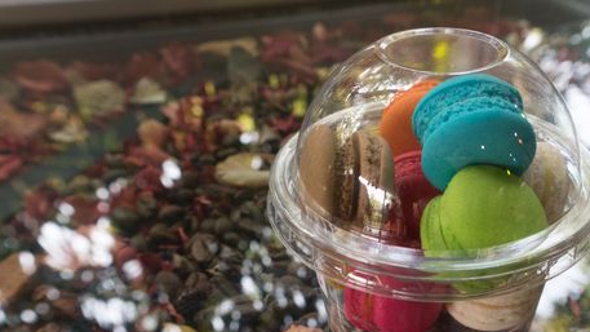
In the real world, how wide is the beige macaron at (347,175)? Report lengths in millimeters. 38 mm
How much jaw opening does the turquoise macaron at (473,128) require? Report lengths in millimeters. 37 mm
So how far away from us is the beige macaron at (347,175) in this picture? Report lengths in millimeters. 365 mm
